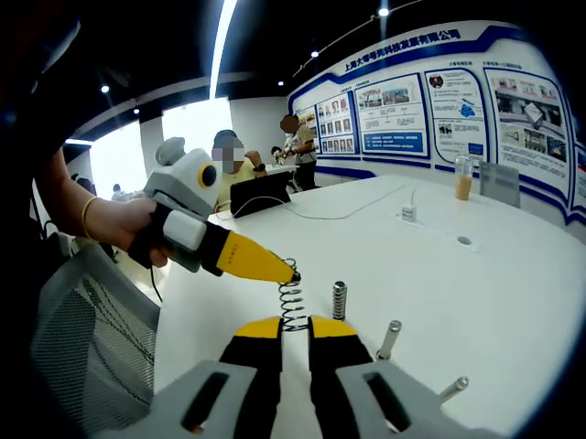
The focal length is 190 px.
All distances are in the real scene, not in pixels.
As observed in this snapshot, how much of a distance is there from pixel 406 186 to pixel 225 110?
4461mm

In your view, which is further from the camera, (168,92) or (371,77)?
(168,92)

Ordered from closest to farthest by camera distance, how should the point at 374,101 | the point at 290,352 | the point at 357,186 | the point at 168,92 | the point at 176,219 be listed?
the point at 176,219 < the point at 290,352 < the point at 357,186 < the point at 374,101 < the point at 168,92

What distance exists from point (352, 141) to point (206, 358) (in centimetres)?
325.8

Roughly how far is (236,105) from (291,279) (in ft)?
16.20

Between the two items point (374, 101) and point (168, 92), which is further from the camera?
point (168, 92)

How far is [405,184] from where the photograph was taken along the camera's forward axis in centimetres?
83.9

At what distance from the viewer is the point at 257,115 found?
4.11 m

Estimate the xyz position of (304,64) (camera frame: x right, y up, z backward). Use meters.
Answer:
(0.151, 3.155, -2.773)

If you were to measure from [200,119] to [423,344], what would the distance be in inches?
192.04

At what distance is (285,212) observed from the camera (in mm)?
632

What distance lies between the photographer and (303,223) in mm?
525

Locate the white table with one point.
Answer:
(513, 275)

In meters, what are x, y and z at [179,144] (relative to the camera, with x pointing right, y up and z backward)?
(-0.126, 0.088, -0.166)

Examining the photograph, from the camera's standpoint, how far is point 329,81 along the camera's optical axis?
2.67 metres

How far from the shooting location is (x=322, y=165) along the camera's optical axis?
152.86 inches

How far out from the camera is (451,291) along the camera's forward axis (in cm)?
20.5

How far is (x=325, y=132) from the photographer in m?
3.37
